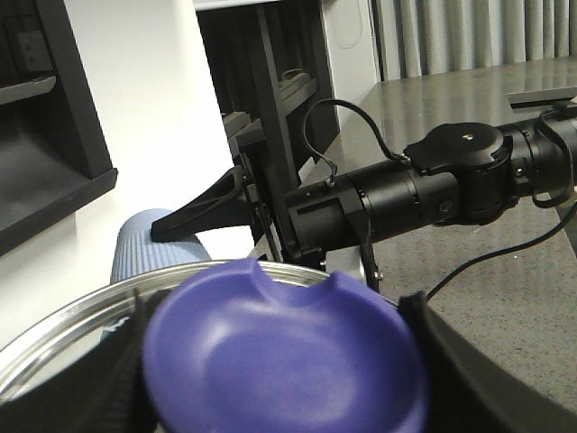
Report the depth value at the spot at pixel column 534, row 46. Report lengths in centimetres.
Roughly 218.7cm from the viewpoint.
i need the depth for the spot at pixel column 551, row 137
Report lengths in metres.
0.330m or so.
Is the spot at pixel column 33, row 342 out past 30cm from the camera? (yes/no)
no
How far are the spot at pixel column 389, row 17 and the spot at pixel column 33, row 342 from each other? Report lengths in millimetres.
I get 2506mm.
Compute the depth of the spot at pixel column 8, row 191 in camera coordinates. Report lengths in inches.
It's roughly 15.6in from the lens.
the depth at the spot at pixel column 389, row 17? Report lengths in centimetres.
Somewhere near 237.1cm.
